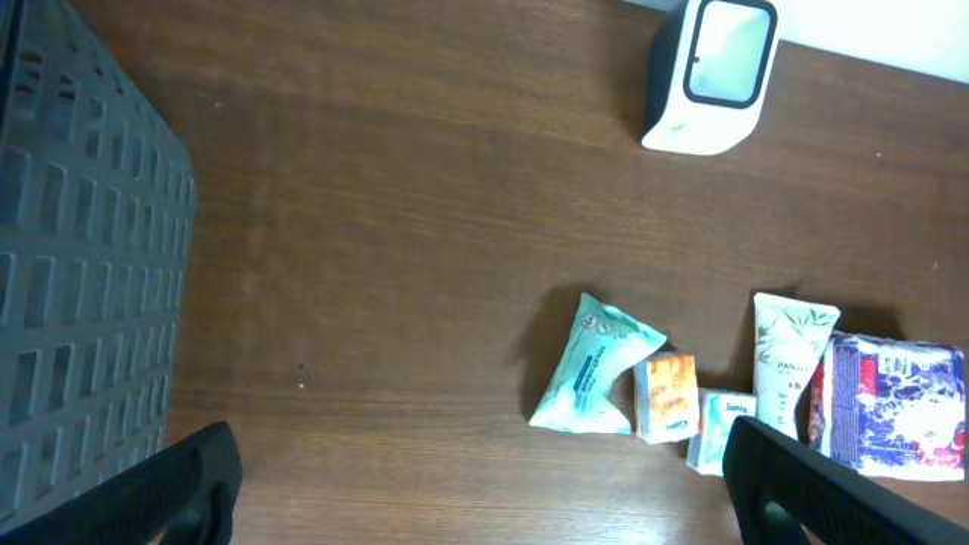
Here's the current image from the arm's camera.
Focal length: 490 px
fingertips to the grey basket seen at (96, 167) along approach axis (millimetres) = 148
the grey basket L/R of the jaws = left
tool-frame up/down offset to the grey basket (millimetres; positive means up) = 19
